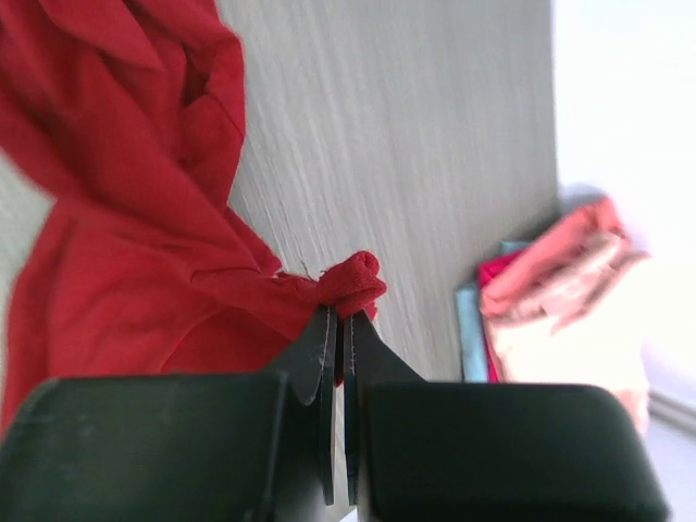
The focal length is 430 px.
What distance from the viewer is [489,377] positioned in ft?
1.676

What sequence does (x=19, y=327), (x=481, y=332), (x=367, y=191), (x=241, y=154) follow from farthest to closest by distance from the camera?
1. (x=481, y=332)
2. (x=367, y=191)
3. (x=241, y=154)
4. (x=19, y=327)

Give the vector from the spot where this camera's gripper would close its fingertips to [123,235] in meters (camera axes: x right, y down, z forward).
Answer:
(-0.138, -0.034, 0.115)

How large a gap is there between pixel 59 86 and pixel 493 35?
0.396 m

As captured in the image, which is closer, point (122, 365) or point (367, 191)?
point (122, 365)

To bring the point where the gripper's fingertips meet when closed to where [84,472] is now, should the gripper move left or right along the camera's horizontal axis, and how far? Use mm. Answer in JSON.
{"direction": "left", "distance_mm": 16}

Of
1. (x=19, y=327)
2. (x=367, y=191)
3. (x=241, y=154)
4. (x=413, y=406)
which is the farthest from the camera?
(x=367, y=191)

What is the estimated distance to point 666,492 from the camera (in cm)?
50.5

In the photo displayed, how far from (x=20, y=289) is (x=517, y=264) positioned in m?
0.463

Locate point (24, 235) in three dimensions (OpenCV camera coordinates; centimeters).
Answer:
(-20.6, -1.6, 26.7)

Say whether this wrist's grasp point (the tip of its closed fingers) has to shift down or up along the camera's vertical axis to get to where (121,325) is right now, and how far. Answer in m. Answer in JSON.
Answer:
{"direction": "down", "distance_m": 0.025}

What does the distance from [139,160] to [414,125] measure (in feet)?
0.837

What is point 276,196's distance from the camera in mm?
353

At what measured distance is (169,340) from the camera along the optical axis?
27.2 cm

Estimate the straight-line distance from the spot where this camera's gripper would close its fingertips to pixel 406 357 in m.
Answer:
0.354

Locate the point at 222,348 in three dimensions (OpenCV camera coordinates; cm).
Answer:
(-8.0, 5.6, 26.9)

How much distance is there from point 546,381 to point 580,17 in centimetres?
41.4

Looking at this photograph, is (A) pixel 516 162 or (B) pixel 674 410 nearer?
(A) pixel 516 162

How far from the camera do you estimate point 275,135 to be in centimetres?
34.0

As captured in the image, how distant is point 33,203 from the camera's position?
26.5 cm

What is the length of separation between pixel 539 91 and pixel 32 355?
1.816 ft

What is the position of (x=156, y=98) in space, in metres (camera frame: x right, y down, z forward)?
(-0.123, -0.103, 0.268)

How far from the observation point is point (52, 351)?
0.268 m

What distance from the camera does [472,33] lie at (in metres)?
0.425

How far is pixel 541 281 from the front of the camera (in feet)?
1.601

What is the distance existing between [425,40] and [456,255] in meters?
0.226
